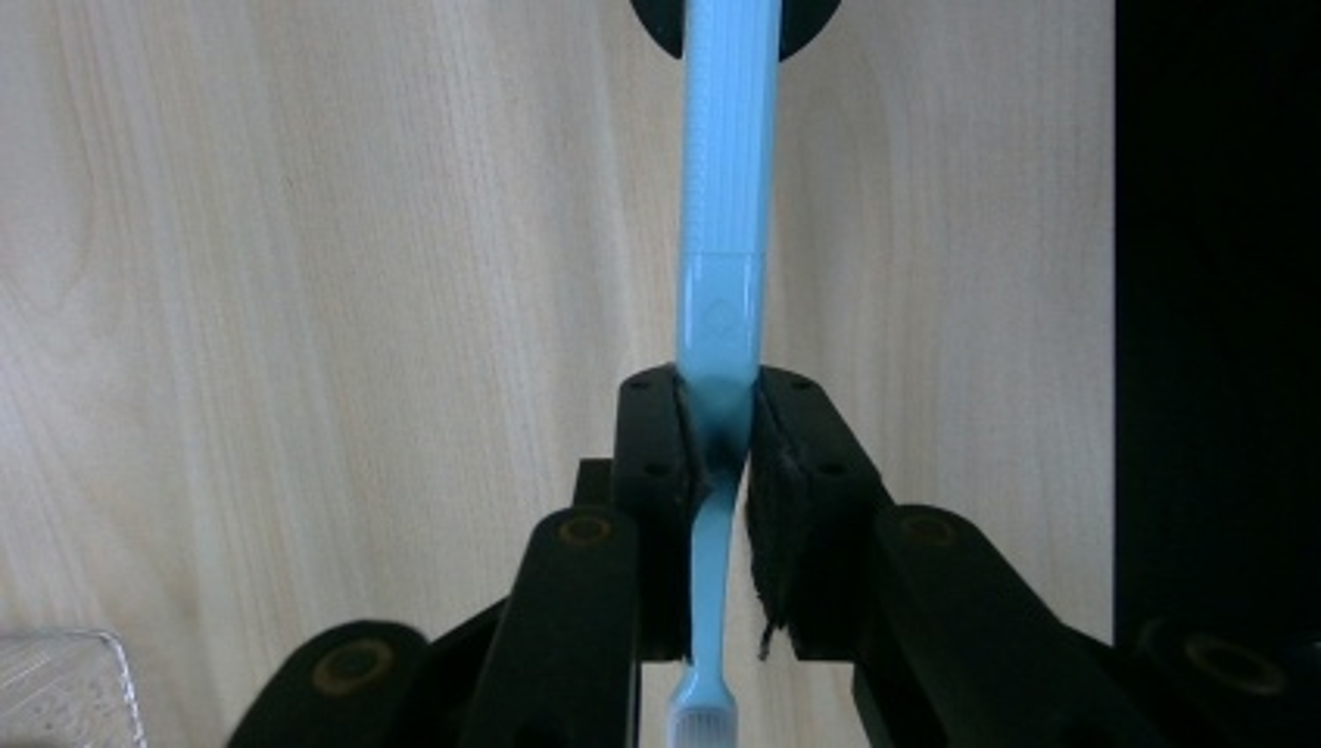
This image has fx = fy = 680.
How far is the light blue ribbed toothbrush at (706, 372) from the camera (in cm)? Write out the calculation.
Actual size: about 1.0 cm
Endpoints: (676, 372), (757, 374)
Size in the image = sqrt((757 - 676)^2 + (374 - 372)^2) = 81 px
Depth = focal length * actual size / size in the image = 680 * 1.0 / 81 = 8.4 cm
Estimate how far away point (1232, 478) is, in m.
0.227
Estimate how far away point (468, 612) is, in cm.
17.8
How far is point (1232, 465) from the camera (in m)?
0.226
